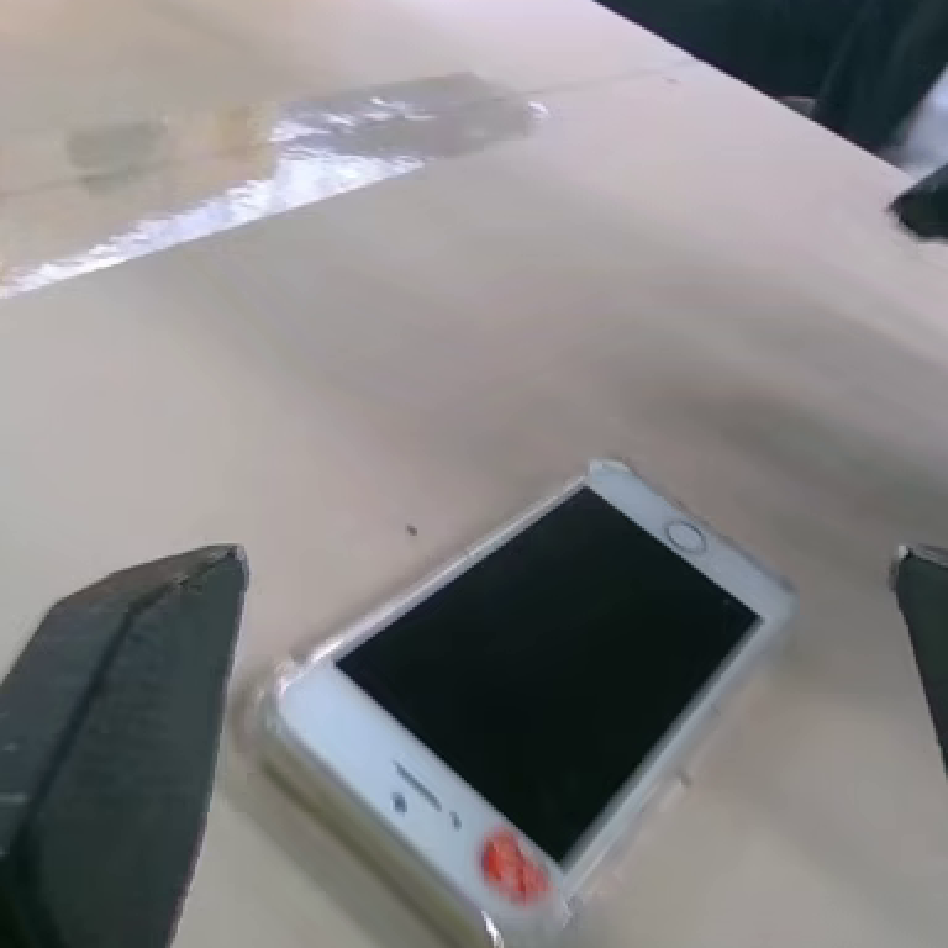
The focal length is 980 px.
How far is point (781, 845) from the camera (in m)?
0.17
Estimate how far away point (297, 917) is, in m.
0.13
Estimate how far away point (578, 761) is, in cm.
16.1
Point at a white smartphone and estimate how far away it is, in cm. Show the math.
Pixel: (497, 722)
Opposite edges: (406, 595), (666, 791)
Span in pixels = sqrt((666 - 406)**2 + (791 - 595)**2) = 326 px
Real span ~ 5.7 cm
Depth = focal length * real span / span in pixels = 980 * 5.7 / 326 = 17.1 cm
